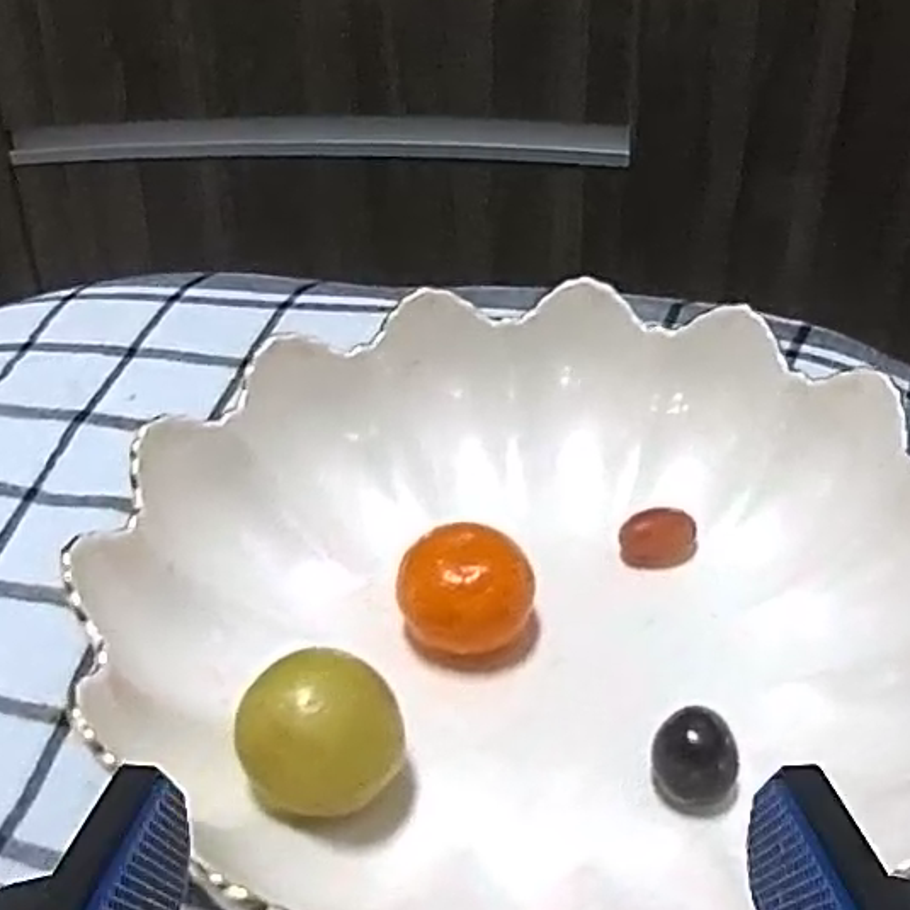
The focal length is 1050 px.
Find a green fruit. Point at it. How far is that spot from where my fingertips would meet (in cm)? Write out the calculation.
Where the fingertips would meet: pixel (474, 787), depth ≈ 12.9 cm
Green fruit: pixel (315, 725), depth ≈ 27.3 cm
Forward = object depth − fingertip depth = 27.3 − 12.9 = 14.4 cm
Right of the fingertips ≈ -4.1 cm
Down from the fingertips ≈ 2.4 cm
Straight-line distance = √(forward² + right² + down²) = √(14.4² + (-4.1)² + 2.4²) = 15.2 cm
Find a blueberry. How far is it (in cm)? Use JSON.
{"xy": [693, 749], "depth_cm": 28.7}
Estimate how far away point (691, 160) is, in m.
0.870
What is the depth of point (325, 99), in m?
0.868
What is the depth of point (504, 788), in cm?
30.6
